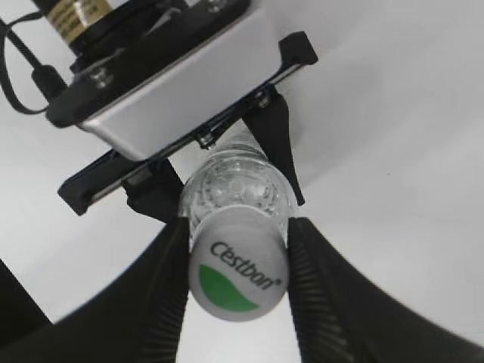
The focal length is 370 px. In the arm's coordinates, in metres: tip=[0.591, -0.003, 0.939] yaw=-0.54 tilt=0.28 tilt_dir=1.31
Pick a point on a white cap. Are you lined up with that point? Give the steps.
White cap: at (238, 276)
Going straight down, the gripper lands at: (240, 245)
Gap right in the picture ≈ 0.000 m
Gap up in the picture ≈ -0.002 m
Picture right, in the arm's axes = (cos(yaw), sin(yaw)) = (cos(-0.54), sin(-0.54)) = (0.858, -0.514)
Picture up, in the arm's axes = (-sin(yaw), cos(yaw)) = (0.514, 0.858)
Move = gap right × picture right + gap up × picture up = 0.000 × (0.858, -0.514) + (-0.002) × (0.514, 0.858) = (-0.001, -0.002) m
Target = tip + move = (0.591, -0.003) + (-0.001, -0.002) = (0.590, -0.005) m
Length of the move = √((-0.001)² + (-0.002)²) = 0.002 m
Lined up (within 0.02 m)? 0.002 < 0.02, so yes
